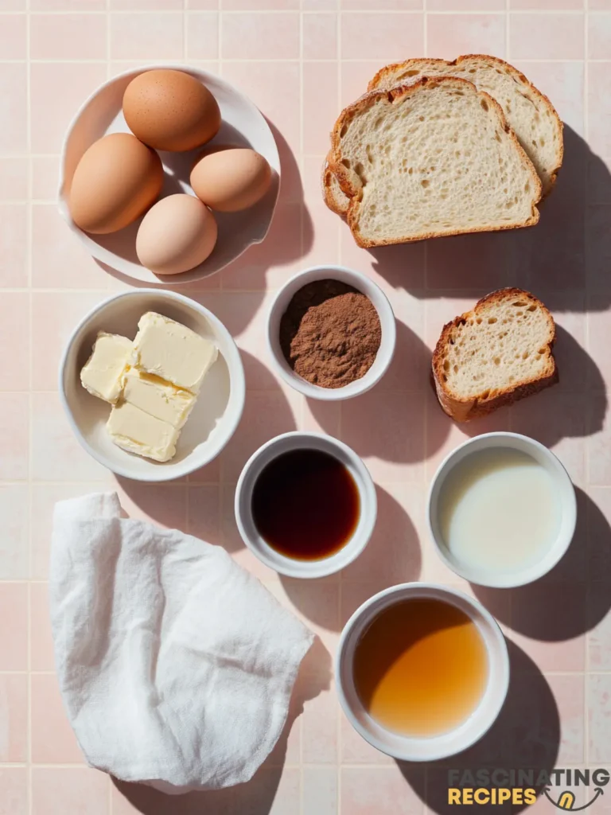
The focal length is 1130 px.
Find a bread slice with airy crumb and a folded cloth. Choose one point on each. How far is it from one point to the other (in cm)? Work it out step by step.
Bread slice with airy crumb: pixel (430, 165), depth: about 68.9 cm
Folded cloth: pixel (166, 649), depth: about 70.7 cm
Difference across the image: about 34.2 cm
Depth difference = 70.7 - 68.9 = 1.8 cm
Distance = sqrt(difference across the image^2 + depth difference^2) = sqrt(34.2^2 + 1.8^2) = 34.2 cm
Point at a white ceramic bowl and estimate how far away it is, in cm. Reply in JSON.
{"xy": [176, 174], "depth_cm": 70.5}
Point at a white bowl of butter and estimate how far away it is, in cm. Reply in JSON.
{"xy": [156, 395], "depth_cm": 67.5}
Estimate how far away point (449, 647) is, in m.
0.697
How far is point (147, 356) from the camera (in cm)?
66.9
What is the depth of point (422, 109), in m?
0.686
